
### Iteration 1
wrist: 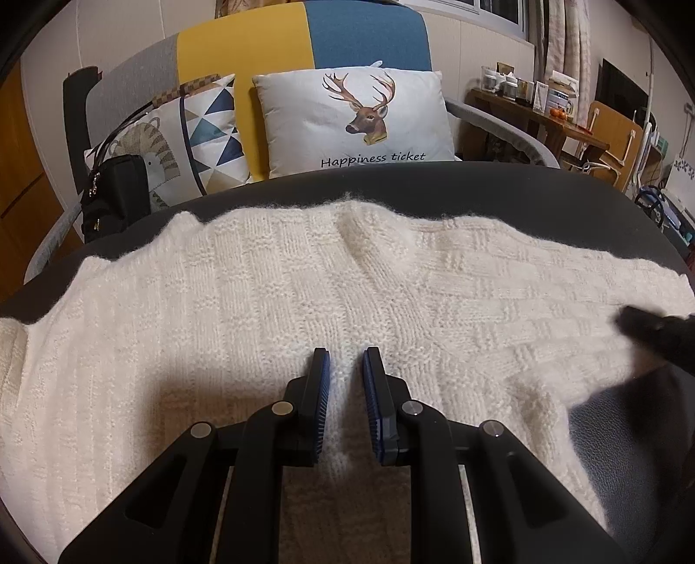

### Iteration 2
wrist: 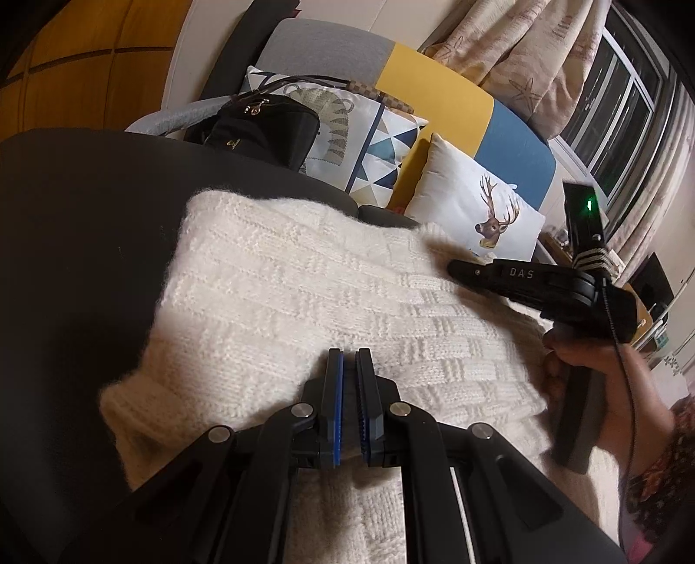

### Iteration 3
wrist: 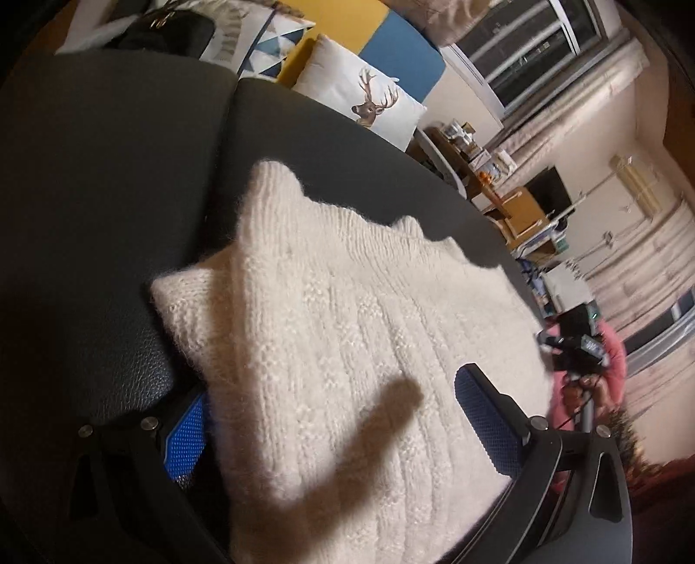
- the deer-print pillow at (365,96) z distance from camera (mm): 700
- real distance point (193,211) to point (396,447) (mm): 175
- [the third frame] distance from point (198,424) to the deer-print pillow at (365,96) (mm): 930
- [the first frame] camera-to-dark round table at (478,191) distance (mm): 236
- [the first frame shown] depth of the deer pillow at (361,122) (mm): 550
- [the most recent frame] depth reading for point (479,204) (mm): 1824
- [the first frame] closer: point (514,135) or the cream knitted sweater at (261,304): cream knitted sweater at (261,304)
